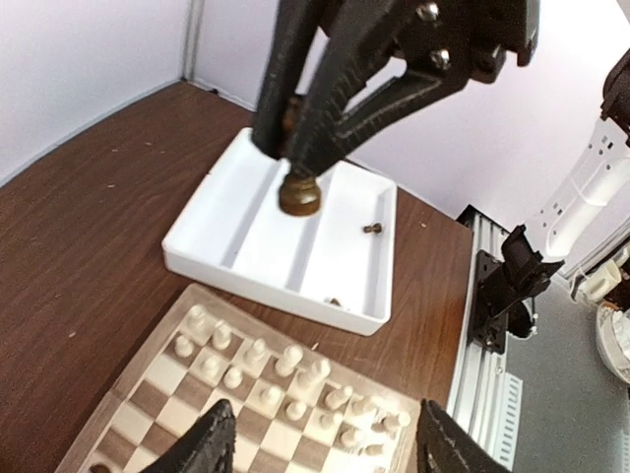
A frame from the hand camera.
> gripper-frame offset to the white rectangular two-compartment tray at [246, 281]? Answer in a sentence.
It's 86 mm to the left, 90 mm down and 236 mm forward.
